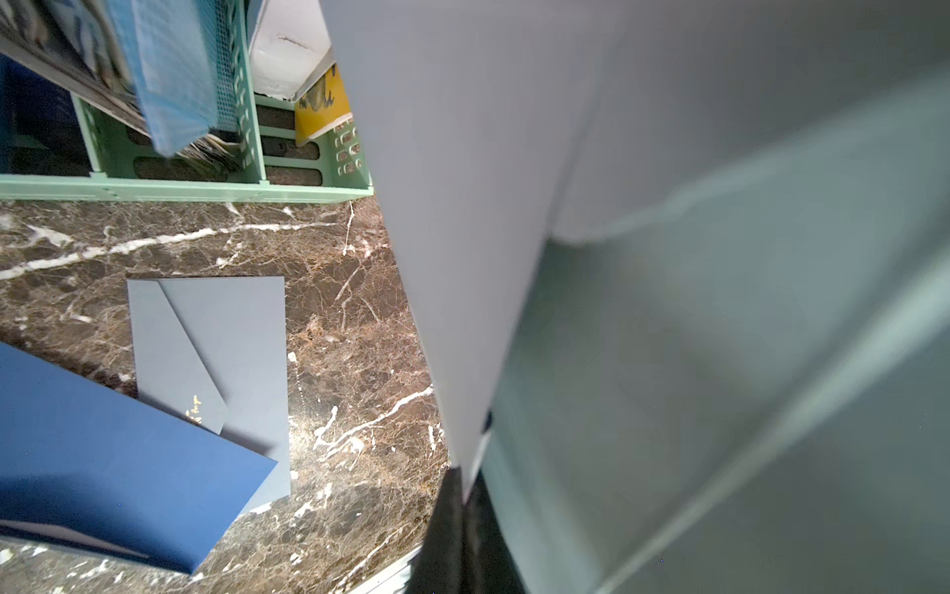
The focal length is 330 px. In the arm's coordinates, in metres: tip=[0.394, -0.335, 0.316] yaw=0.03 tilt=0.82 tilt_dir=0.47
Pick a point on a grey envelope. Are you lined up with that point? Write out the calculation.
Grey envelope: at (231, 334)
Where the gripper would land if lowered vertically: (241, 318)
Offset right in the image ≈ -0.009 m
Offset up in the image ≈ -0.013 m
Image right, in the arm's axes = (cos(yaw), sin(yaw)) = (cos(0.03), sin(0.03)) = (1.000, 0.030)
Image up, in the arm's axes = (-sin(yaw), cos(yaw)) = (-0.030, 1.000)
Move = offset right * image right + offset up * image up = -0.009 * (1.000, 0.030) + (-0.013) * (-0.030, 1.000) = (-0.009, -0.013) m
New position = tip + move = (0.394, -0.335) + (-0.009, -0.013) = (0.385, -0.348) m
Length of the move = sqrt((-0.009)^2 + (-0.013)^2) = 0.016 m
Lined up (within 0.02 m)? 0.016 < 0.02, so yes
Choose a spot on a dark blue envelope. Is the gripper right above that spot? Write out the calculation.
Dark blue envelope: at (103, 452)
Where the gripper would land if lowered vertically: (241, 318)
Offset right in the image ≈ -0.100 m
Offset up in the image ≈ -0.085 m
Image right, in the arm's axes = (cos(yaw), sin(yaw)) = (cos(0.03), sin(0.03)) = (1.000, 0.030)
Image up, in the arm's axes = (-sin(yaw), cos(yaw)) = (-0.030, 1.000)
Move = offset right * image right + offset up * image up = -0.100 * (1.000, 0.030) + (-0.085) * (-0.030, 1.000) = (-0.097, -0.088) m
New position = tip + move = (0.394, -0.335) + (-0.097, -0.088) = (0.297, -0.423) m
Length of the move = sqrt((-0.097)^2 + (-0.088)^2) = 0.131 m
Lined up (within 0.02 m)? 0.131 >= 0.02, so no
